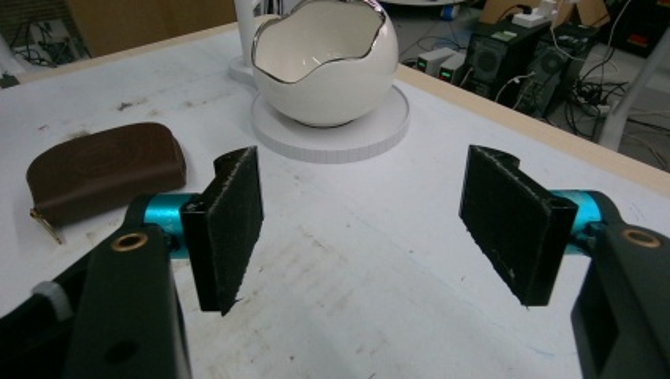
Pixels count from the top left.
From the camera's point of view, which is nearer: point [297, 201] or point [256, 351]? Answer: point [256, 351]
Point [351, 273] is how far from the camera in inches? Answer: 9.0
Ranking point [21, 21] and point [536, 258] by distance from the camera, which comes out farther? Answer: point [21, 21]
What's the range from the camera to point [449, 171] in inches? Answer: 12.0
How far into the scene is point [545, 52], counting from the camera in inches? Answer: 54.7
Please give distance of point [351, 273] from point [536, 258]. Measure in inches. Answer: 6.4
